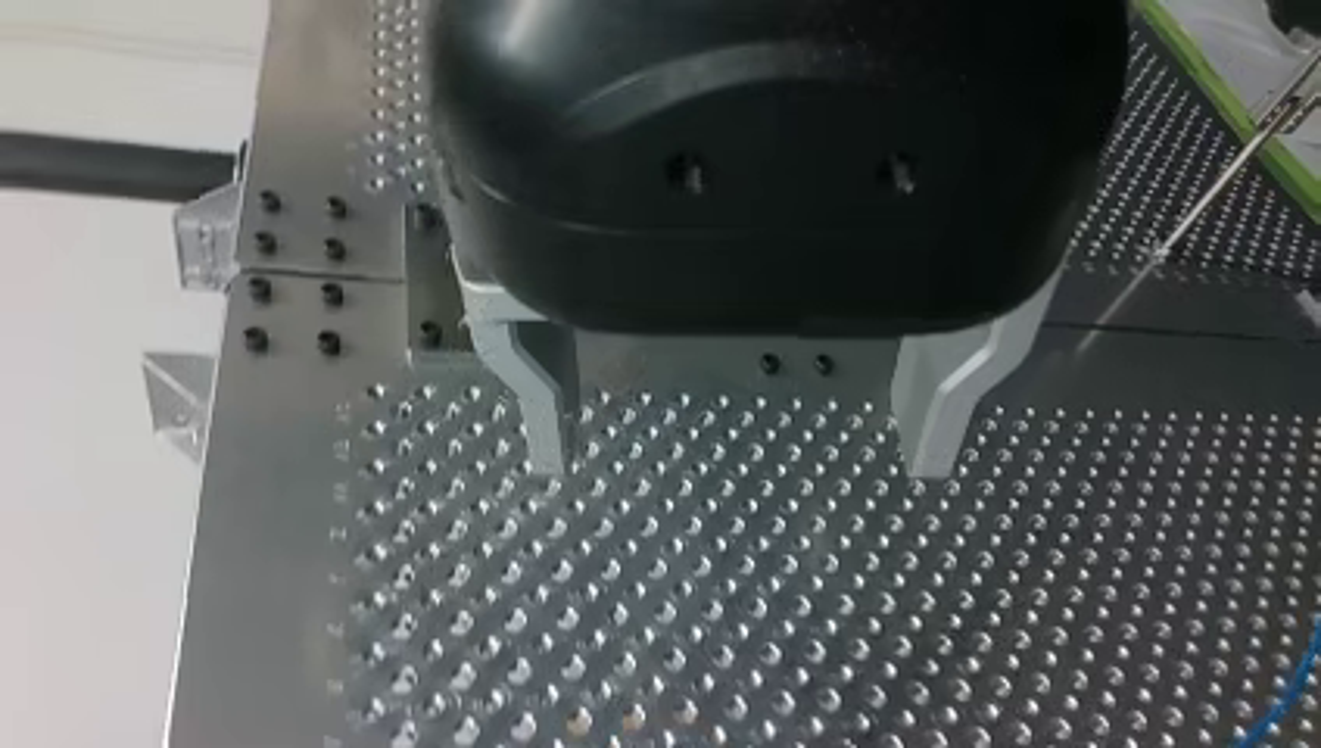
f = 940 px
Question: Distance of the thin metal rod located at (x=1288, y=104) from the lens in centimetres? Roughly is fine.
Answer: The camera is 58 centimeters from the thin metal rod located at (x=1288, y=104).

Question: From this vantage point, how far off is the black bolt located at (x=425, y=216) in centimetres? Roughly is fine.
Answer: Close to 48 centimeters.

